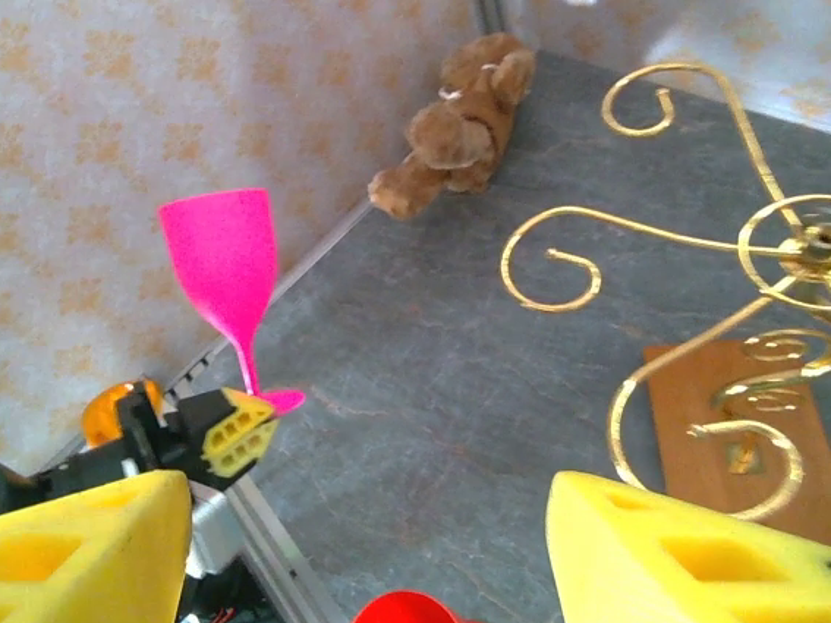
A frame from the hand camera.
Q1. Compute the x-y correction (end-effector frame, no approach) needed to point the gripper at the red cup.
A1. Depth aside, aligning with the red cup needs a move of 2.3 centimeters right and 30.0 centimeters down.

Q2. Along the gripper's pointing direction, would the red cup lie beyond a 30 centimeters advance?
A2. No.

